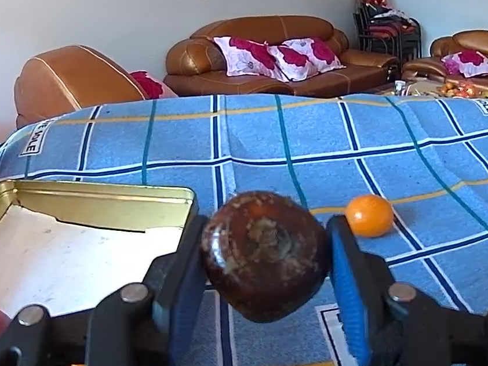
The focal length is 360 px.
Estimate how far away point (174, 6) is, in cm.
260.8
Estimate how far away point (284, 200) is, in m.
0.109
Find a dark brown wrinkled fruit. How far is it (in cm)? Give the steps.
Pixel: (264, 247)
Opposite edges: (220, 207), (309, 299)
Size in the image = √((309 - 220)² + (299 - 207)²) = 128 px
Real size ≈ 3.8 cm
Depth = focal length × real size / size in the image = 360 × 3.8 / 128 = 10.7 cm
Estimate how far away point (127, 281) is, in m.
0.221
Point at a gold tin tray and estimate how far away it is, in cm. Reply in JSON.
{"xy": [151, 203], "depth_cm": 26.2}
